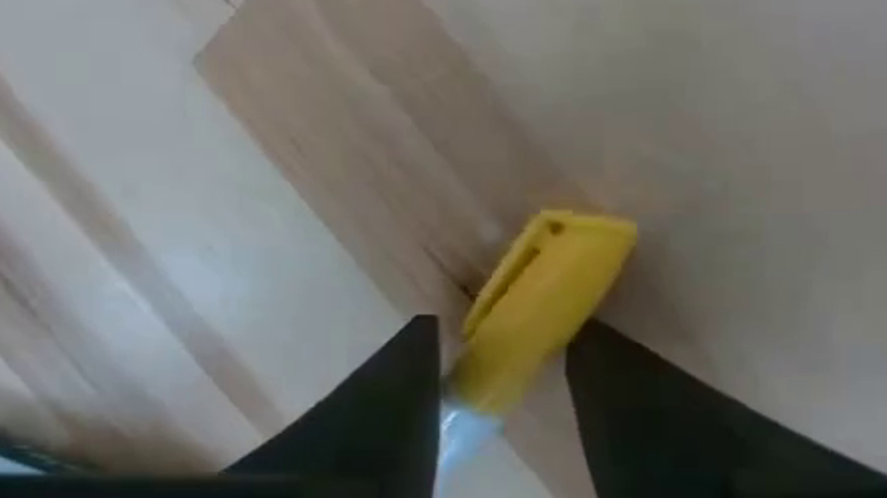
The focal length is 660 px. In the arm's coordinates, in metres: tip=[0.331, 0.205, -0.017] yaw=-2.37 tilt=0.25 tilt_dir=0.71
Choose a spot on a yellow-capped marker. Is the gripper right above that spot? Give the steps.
Yellow-capped marker: pixel (543, 281)
Spot straight below the gripper: (508, 335)
Gap right in the image ~ 0.007 m
Gap up in the image ~ 0.017 m
Image right, in the arm's axes = (cos(yaw), sin(yaw)) = (cos(-2.37), sin(-2.37)) = (-0.717, -0.697)
Image up, in the arm's axes = (-sin(yaw), cos(yaw)) = (0.697, -0.717)
Move = gap right * image right + gap up * image up = 0.007 * (-0.717, -0.697) + 0.017 * (0.697, -0.717) = (0.007, -0.017) m
New position = tip + move = (0.331, 0.205) + (0.007, -0.017) = (0.338, 0.188) m
Distance to move = sqrt(0.007**2 + (-0.017)**2) = 0.018 m
Lined up (within 0.02 m)? 0.018 < 0.02, so yes
